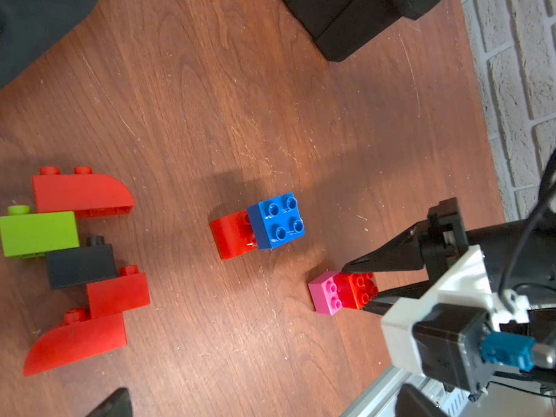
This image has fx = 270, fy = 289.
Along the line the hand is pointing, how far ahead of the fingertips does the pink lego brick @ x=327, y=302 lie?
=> 14.6cm forward.
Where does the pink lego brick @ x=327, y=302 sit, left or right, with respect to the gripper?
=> I'm going with right.
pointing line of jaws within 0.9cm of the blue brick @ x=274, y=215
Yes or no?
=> no
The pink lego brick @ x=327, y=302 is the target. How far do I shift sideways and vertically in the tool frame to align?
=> Move the gripper 5.9cm right and 7.9cm down.
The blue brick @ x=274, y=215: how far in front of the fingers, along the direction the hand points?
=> That'd be 10.9cm.
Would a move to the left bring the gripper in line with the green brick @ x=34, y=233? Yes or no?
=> yes
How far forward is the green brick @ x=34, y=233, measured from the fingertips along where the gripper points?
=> Looks like 6.4cm.
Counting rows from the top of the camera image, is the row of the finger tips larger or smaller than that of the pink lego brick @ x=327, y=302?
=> The row number is larger for the finger tips.
